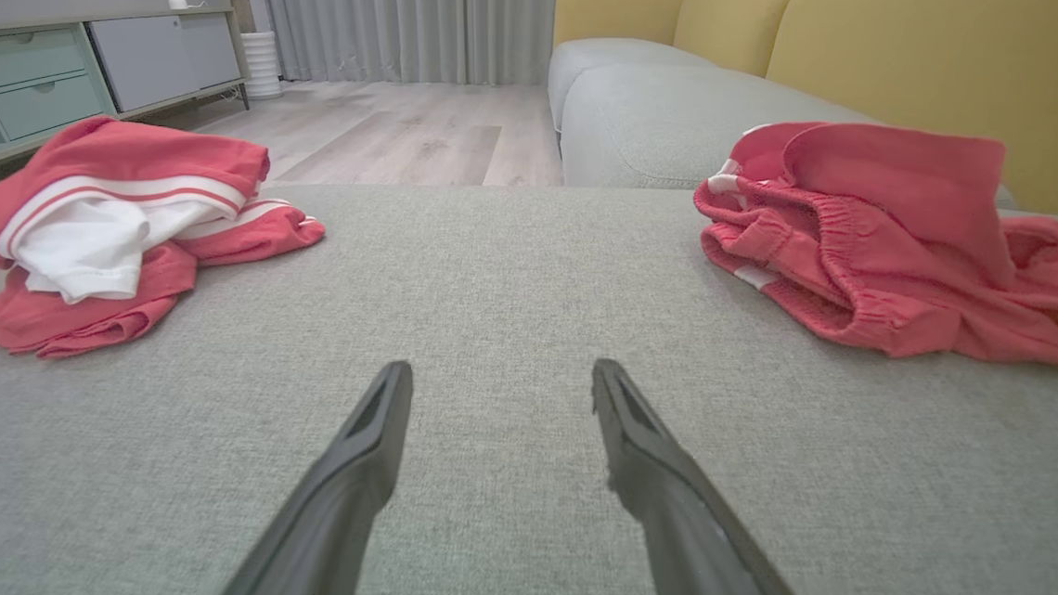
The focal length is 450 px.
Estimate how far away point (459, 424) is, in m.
0.178
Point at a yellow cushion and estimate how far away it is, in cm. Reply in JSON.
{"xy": [728, 17], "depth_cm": 165.1}
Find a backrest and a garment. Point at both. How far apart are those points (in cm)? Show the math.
Backrest: at (956, 58), depth ~ 71.3 cm
Garment: at (860, 230), depth ~ 20.6 cm
Offset across the image ~ 73.0 cm
Depth offset = 71.3 - 20.6 = 50.7 cm
Total distance = sqrt(offset across the image**2 + depth offset**2) = sqrt(73.0**2 + 50.7**2) = 88.9 cm
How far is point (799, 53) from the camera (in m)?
1.197
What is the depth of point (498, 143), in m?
1.977
